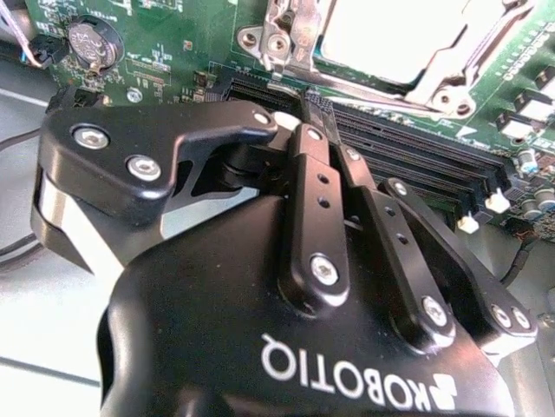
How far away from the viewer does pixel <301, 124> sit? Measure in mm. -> 130
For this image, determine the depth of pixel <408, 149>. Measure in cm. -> 17.5
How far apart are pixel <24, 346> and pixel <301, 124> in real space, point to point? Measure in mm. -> 146
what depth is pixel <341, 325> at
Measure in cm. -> 7.6
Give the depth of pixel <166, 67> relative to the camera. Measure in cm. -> 15.7
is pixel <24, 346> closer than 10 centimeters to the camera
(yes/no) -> no
